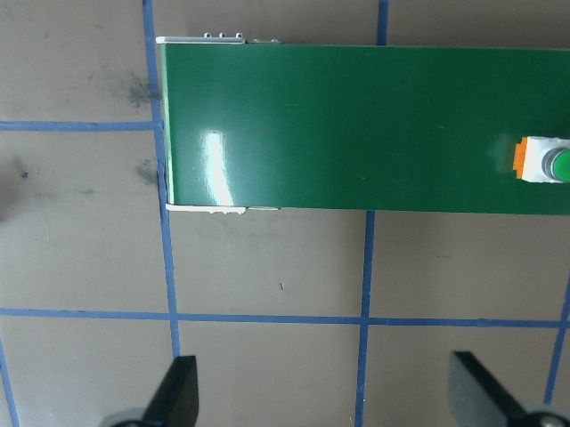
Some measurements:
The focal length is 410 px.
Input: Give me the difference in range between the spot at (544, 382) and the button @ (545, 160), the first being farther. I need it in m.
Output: ~0.167 metres
